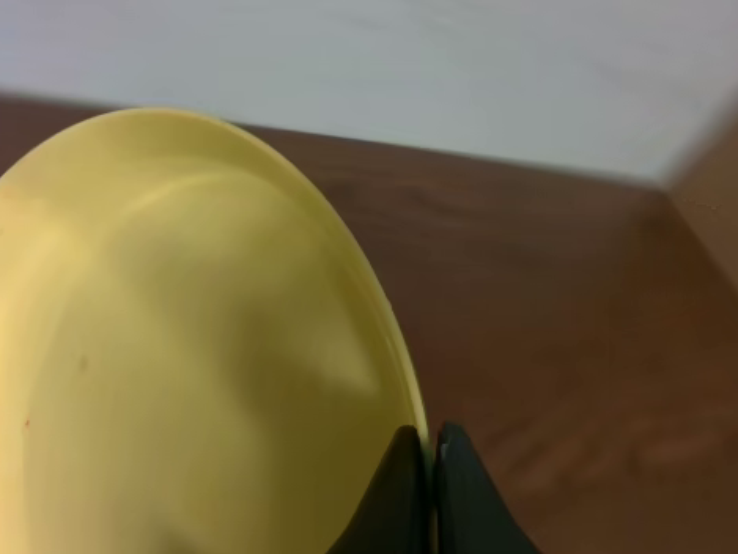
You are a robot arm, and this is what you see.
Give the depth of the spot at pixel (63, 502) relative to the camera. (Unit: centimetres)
15.4

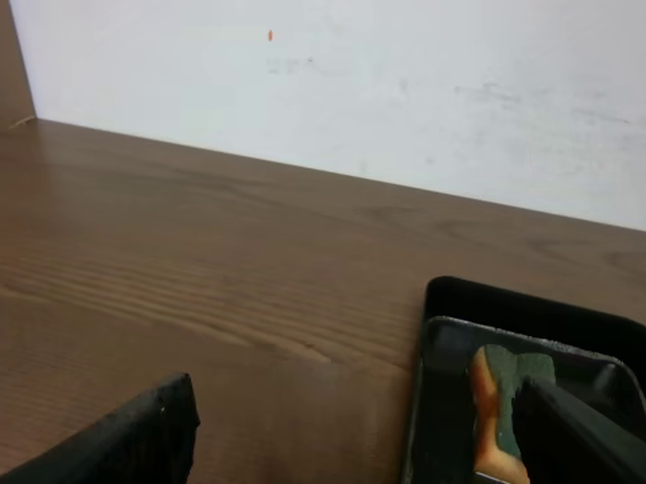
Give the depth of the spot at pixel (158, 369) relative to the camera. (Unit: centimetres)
30.2

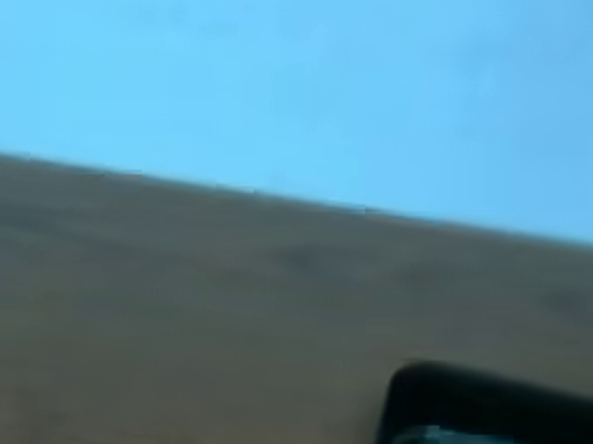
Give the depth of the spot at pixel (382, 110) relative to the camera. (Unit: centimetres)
58.2

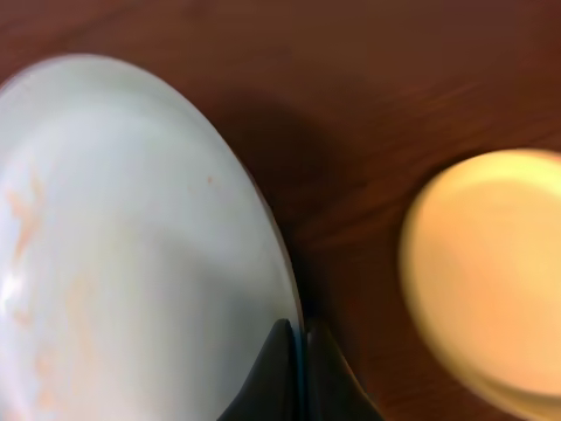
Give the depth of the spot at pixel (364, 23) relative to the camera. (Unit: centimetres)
36.4

